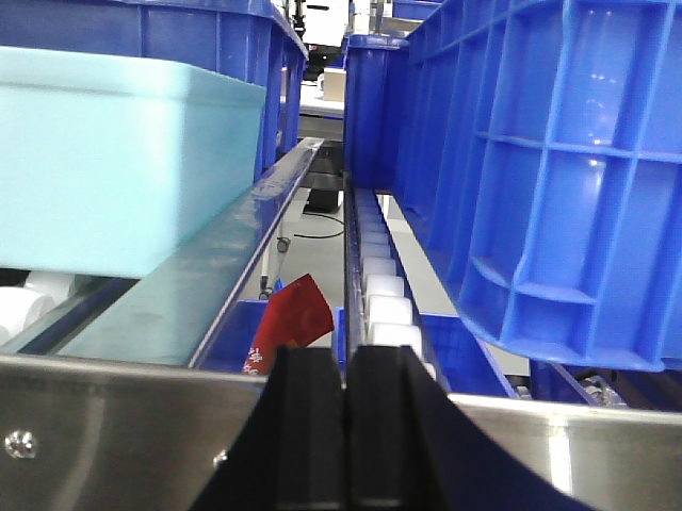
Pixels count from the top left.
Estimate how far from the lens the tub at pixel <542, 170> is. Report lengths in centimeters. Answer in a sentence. The camera is separated from the tub at pixel <542, 170> by 20.3 cm.
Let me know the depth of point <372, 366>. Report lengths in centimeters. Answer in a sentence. In this image, the depth of point <372, 366> is roughly 9.9 cm.
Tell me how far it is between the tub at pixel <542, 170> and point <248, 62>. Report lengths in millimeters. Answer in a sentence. The distance separating the tub at pixel <542, 170> and point <248, 62> is roughly 343 mm.
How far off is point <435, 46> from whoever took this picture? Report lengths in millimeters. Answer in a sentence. The z-distance from the camera to point <435, 46> is 390 mm.
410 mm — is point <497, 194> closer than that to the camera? Yes
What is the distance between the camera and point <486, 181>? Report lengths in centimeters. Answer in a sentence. The z-distance from the camera to point <486, 181> is 23.7 cm.
